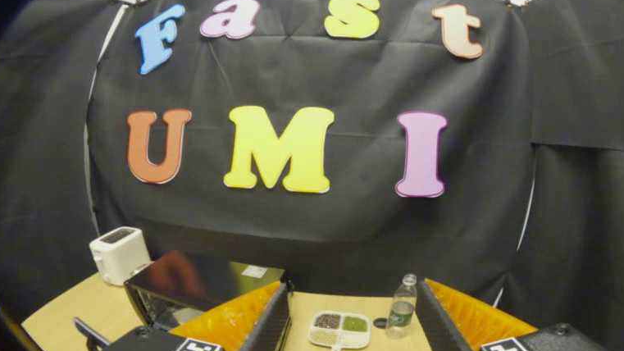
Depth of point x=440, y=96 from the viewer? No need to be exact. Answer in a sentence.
The depth of point x=440, y=96 is 71 centimetres.
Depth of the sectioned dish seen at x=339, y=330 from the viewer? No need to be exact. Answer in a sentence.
The depth of the sectioned dish seen at x=339, y=330 is 54 centimetres.
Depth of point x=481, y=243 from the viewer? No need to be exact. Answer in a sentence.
The depth of point x=481, y=243 is 71 centimetres.
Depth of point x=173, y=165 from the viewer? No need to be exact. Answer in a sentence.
The depth of point x=173, y=165 is 83 centimetres.
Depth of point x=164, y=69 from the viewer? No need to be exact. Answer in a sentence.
The depth of point x=164, y=69 is 81 centimetres.
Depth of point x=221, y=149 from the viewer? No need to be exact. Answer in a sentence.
The depth of point x=221, y=149 is 81 centimetres.
